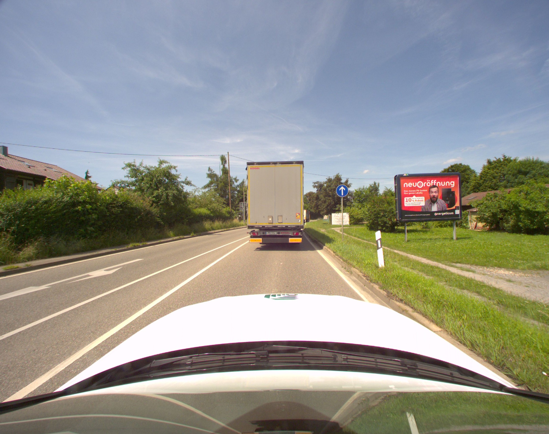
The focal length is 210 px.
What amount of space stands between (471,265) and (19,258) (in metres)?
15.9

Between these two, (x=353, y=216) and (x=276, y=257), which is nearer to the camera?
(x=276, y=257)

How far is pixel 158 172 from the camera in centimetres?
1576

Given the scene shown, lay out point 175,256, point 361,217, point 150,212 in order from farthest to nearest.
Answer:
point 361,217 > point 150,212 > point 175,256

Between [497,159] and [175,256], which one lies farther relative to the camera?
[497,159]

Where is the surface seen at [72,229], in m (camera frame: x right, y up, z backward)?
(-9.45, -0.61, -9.43)

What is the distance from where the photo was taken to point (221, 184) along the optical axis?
3781 centimetres

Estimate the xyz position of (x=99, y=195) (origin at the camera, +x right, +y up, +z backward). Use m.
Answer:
(-9.74, 1.11, -11.21)

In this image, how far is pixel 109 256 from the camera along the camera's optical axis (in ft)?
27.2

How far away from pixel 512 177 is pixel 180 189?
50729 millimetres

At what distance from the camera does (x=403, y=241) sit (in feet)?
42.0

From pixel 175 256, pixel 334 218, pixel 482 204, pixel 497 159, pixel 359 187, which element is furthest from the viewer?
pixel 359 187

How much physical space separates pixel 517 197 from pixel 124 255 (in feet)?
74.8

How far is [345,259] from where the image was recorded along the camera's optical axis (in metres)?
6.33

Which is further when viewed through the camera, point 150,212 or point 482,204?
point 482,204

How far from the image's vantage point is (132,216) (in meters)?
12.4

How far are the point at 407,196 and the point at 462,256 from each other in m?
4.84

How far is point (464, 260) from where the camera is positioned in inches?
309

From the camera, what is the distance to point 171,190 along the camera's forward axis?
52.8ft

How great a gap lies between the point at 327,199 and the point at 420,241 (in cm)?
2369

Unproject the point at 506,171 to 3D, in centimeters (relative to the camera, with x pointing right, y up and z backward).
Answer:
(3956, 750, -3566)

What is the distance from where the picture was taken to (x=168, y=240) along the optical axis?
1328 cm

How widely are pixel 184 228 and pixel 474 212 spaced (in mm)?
26690
